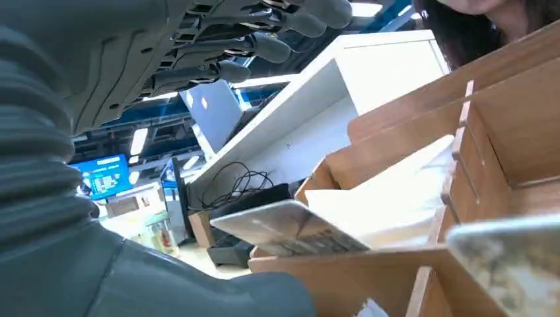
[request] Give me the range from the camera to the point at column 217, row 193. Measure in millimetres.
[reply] approximately 1031 millimetres
